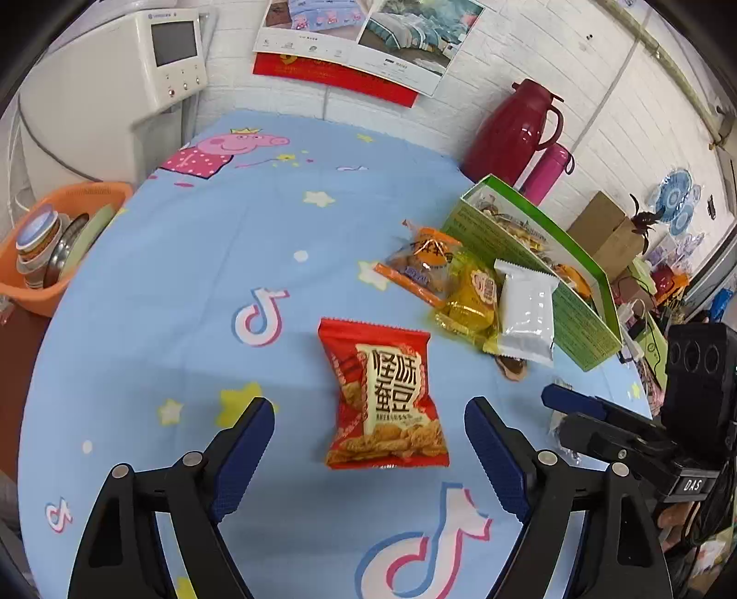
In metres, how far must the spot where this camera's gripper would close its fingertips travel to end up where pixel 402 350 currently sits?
0.061

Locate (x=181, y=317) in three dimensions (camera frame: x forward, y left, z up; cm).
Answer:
(17.7, 14.0, 0.5)

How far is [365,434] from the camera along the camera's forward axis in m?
0.146

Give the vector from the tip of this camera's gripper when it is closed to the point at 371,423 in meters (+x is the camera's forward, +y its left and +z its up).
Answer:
(0.019, -0.001, -0.019)

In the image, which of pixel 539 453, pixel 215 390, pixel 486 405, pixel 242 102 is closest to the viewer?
pixel 539 453

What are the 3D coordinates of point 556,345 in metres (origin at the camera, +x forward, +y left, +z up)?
(0.307, -0.240, -0.027)

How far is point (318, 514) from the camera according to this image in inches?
5.50

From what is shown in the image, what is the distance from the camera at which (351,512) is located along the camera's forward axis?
146mm

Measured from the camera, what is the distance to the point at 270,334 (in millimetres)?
196

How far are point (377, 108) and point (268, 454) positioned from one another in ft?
2.185

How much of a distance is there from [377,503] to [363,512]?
11mm

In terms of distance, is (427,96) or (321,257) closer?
(321,257)

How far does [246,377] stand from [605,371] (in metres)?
0.478

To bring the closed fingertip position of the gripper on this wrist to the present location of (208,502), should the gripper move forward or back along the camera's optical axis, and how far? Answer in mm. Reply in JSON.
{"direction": "back", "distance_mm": 74}

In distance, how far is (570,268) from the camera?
370 millimetres

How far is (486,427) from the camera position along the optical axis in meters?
0.093

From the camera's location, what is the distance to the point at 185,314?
7.07 inches

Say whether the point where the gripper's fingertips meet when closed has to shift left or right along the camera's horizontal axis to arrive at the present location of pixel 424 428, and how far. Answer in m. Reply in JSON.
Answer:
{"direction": "right", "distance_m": 0.035}

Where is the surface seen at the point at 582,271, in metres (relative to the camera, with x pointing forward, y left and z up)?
(0.400, -0.384, 0.096)

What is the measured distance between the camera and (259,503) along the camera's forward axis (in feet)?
0.433

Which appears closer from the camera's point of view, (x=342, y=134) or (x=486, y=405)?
(x=486, y=405)

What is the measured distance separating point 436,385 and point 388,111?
0.604 m

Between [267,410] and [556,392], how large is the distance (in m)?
0.200

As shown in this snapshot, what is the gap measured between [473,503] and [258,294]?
0.751 feet

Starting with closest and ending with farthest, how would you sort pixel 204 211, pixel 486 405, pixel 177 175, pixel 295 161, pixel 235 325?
pixel 486 405
pixel 235 325
pixel 204 211
pixel 177 175
pixel 295 161

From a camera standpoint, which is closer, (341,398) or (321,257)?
(341,398)

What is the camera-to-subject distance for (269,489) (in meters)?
0.139
